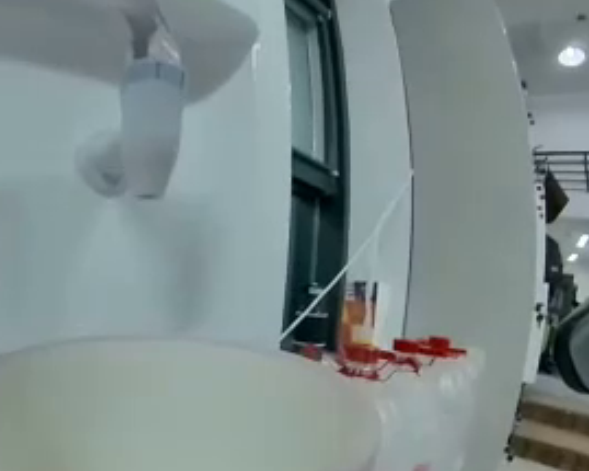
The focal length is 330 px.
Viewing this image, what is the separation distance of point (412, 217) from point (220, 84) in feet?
3.802

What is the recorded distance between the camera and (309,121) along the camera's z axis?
1.391m

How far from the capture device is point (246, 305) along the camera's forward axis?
0.170m

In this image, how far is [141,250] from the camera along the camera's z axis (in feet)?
0.452

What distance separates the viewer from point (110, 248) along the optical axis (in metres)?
0.126

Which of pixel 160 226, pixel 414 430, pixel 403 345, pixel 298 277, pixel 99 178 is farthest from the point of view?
pixel 298 277

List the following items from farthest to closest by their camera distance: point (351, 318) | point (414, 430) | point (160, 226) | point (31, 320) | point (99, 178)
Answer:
point (351, 318) > point (414, 430) > point (160, 226) > point (99, 178) > point (31, 320)

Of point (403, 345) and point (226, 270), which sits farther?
point (403, 345)

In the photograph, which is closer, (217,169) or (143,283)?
(143,283)

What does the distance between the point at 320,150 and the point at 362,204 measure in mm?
263

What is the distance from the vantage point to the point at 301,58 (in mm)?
1400

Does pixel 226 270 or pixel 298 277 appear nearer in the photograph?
pixel 226 270

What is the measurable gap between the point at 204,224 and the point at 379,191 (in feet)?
3.990

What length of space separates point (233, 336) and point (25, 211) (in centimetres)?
11.6

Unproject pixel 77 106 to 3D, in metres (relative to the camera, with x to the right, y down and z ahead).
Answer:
(-0.085, -0.061, 0.122)

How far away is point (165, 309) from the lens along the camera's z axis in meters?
0.144

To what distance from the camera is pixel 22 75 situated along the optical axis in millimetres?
104

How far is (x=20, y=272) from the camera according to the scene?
0.310 ft

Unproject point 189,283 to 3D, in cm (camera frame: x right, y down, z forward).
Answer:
(-5.0, 2.2, 15.6)

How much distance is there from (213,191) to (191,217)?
0.71 inches

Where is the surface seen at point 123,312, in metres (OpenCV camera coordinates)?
(-0.072, 0.031, 0.127)

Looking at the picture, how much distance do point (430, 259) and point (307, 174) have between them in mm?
497

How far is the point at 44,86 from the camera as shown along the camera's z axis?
11.1 centimetres
